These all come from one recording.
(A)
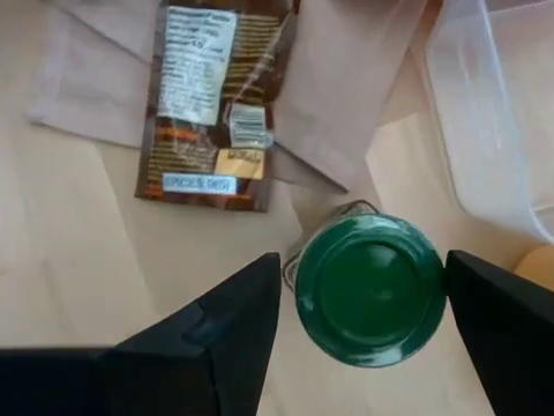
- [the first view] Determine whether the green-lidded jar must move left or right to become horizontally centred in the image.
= left
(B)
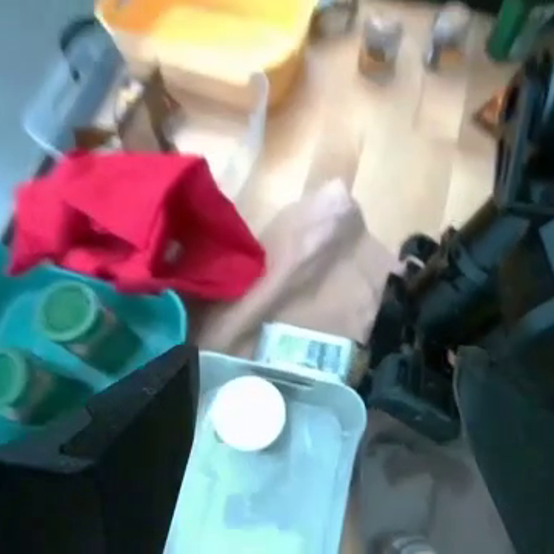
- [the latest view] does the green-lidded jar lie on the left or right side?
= left
